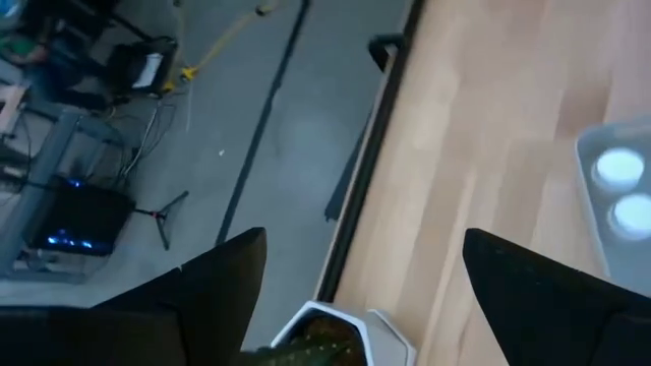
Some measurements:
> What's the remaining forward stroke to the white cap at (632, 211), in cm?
19.0
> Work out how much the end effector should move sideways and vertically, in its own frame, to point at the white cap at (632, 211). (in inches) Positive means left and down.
[-11.0, 2.9]
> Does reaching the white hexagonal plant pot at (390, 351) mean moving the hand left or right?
right
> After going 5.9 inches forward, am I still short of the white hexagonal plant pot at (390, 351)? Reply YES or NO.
YES.
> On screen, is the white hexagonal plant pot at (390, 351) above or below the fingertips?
Below.
